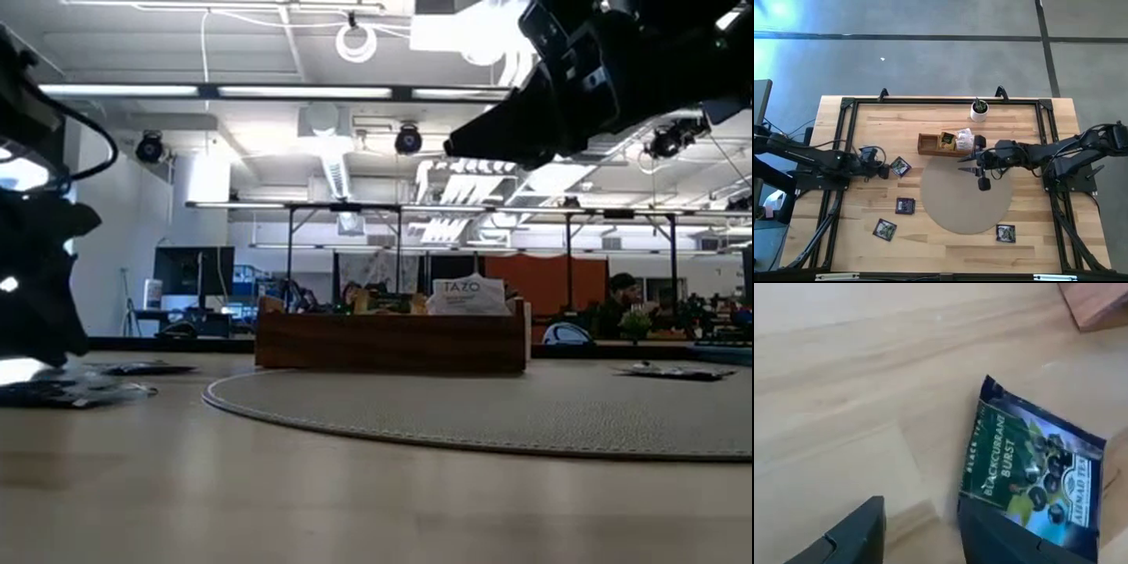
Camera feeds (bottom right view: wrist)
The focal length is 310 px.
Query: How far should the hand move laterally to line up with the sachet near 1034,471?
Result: 48 mm to the right
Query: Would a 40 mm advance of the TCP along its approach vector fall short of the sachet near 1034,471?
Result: no
